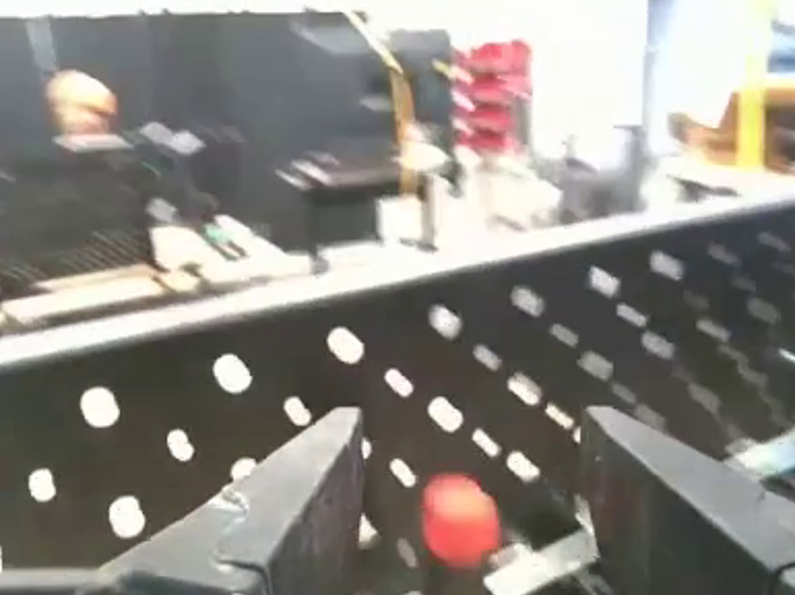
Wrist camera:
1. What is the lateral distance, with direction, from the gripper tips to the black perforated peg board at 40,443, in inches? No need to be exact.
left: 3 inches
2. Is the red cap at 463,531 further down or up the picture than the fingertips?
down
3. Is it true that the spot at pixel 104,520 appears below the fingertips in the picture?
yes
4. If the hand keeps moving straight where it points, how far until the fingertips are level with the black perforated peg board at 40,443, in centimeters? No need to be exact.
1 centimeter
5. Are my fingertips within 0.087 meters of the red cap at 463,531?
yes
